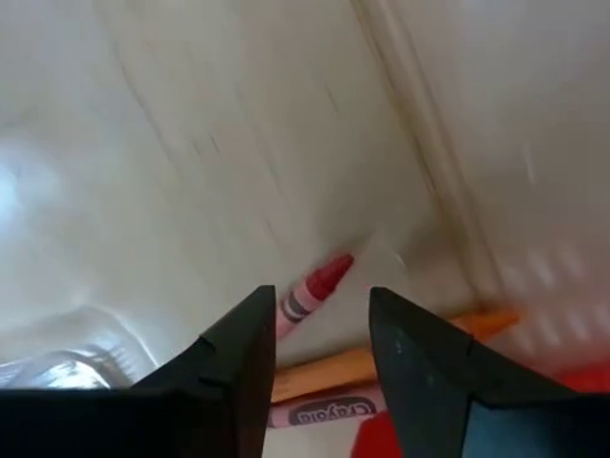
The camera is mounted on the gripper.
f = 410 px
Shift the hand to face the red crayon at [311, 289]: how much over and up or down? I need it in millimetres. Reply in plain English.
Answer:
Move the gripper 3 millimetres left and 2 millimetres up.
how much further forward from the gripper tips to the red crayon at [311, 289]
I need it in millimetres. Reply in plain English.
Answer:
6 millimetres forward.
